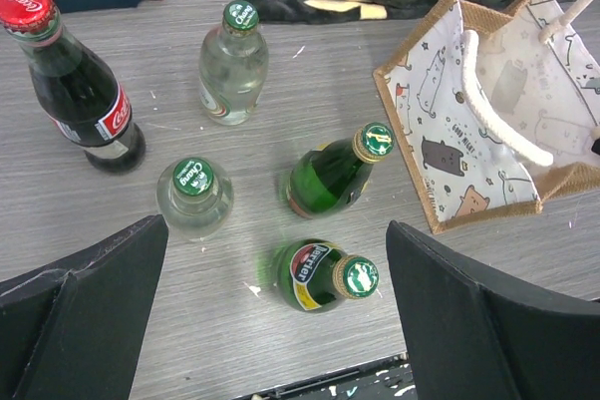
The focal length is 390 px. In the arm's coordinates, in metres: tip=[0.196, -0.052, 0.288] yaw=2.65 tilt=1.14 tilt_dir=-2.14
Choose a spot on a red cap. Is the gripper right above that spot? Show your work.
Red cap: at (23, 7)
Where the gripper would land: (232, 260)
Gap right in the picture ≈ -0.120 m
Gap up in the picture ≈ 0.106 m
Picture right, in the arm's axes = (cos(yaw), sin(yaw)) = (cos(2.65), sin(2.65)) = (-0.882, 0.472)
Picture up, in the arm's axes = (-sin(yaw), cos(yaw)) = (-0.472, -0.882)
Move = gap right × picture right + gap up × picture up = -0.120 × (-0.882, 0.472) + 0.106 × (-0.472, -0.882) = (0.056, -0.150) m
Goal = tip + move = (0.196, -0.052) + (0.056, -0.150) = (0.252, -0.202) m
Distance to move = √(0.056² + (-0.150)²) = 0.160 m
Lined up (within 0.02 m)? 0.160 ≥ 0.02, so no
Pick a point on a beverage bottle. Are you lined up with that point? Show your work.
Beverage bottle: at (78, 90)
Where the gripper would land: (232, 260)
Gap right in the picture ≈ -0.114 m
Gap up in the picture ≈ 0.096 m
Picture right, in the arm's axes = (cos(yaw), sin(yaw)) = (cos(2.65), sin(2.65)) = (-0.882, 0.472)
Picture up, in the arm's axes = (-sin(yaw), cos(yaw)) = (-0.472, -0.882)
Move = gap right × picture right + gap up × picture up = -0.114 × (-0.882, 0.472) + 0.096 × (-0.472, -0.882) = (0.055, -0.138) m
Goal = tip + move = (0.196, -0.052) + (0.055, -0.138) = (0.251, -0.190) m
Distance to move = √(0.055² + (-0.138)²) = 0.149 m
Lined up (within 0.02 m)? 0.149 ≥ 0.02, so no
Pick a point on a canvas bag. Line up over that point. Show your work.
Canvas bag: at (463, 103)
Where the gripper would land: (232, 260)
Gap right in the picture ≈ 0.209 m
Gap up in the picture ≈ 0.146 m
Picture right, in the arm's axes = (cos(yaw), sin(yaw)) = (cos(2.65), sin(2.65)) = (-0.882, 0.472)
Picture up, in the arm's axes = (-sin(yaw), cos(yaw)) = (-0.472, -0.882)
Move = gap right × picture right + gap up × picture up = 0.209 × (-0.882, 0.472) + 0.146 × (-0.472, -0.882) = (-0.253, -0.030) m
Goal = tip + move = (0.196, -0.052) + (-0.253, -0.030) = (-0.057, -0.082) m
Distance to move = √((-0.253)² + (-0.030)²) = 0.255 m
Lined up before the move (within 0.02 m)? 0.255 ≥ 0.02, so no
